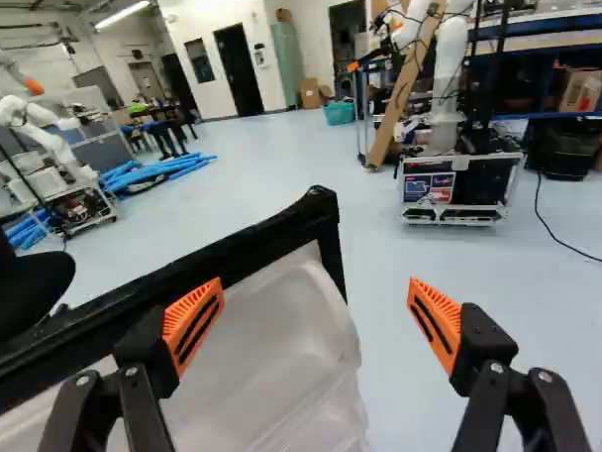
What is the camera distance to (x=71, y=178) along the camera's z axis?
2330 millimetres

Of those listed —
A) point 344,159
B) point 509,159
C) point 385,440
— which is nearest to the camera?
point 385,440

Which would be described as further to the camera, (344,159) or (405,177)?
(344,159)

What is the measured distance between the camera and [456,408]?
0.676 m

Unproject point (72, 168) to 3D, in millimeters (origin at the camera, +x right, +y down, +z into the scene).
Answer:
(-2102, -533, 2286)

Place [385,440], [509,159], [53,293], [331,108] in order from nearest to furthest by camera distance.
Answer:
[385,440], [53,293], [509,159], [331,108]

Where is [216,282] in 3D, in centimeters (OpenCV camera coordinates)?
(-6.3, 4.2, 17.9)

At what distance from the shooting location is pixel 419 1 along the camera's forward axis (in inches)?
40.59

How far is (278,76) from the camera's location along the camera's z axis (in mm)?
6556

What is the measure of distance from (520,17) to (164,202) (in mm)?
3277

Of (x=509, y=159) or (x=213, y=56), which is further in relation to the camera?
(x=213, y=56)

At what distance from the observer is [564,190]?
1468 millimetres

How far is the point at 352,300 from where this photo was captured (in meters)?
1.100

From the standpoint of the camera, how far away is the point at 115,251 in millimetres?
1955

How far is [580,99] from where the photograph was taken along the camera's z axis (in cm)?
144.4

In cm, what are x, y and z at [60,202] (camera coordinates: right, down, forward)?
(-221.1, -21.3, 227.9)

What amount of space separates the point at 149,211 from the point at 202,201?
570 millimetres

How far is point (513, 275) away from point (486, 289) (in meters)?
0.176

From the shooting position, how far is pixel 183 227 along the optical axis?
2.073 m

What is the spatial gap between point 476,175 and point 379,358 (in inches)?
40.72

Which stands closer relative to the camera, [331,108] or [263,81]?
[331,108]

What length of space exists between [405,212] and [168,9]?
8.848 meters

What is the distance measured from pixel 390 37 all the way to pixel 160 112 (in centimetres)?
554.3
